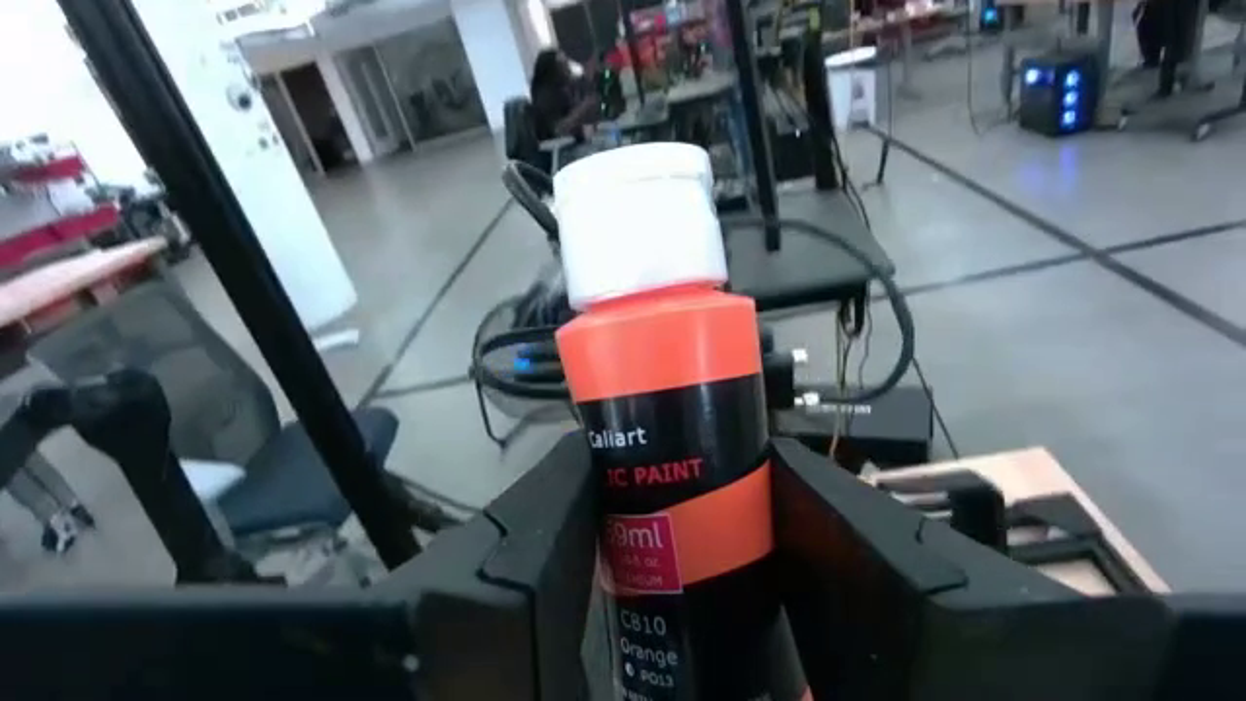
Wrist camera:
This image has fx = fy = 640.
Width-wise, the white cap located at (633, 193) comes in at 24 mm.
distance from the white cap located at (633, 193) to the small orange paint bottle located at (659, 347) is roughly 23 mm
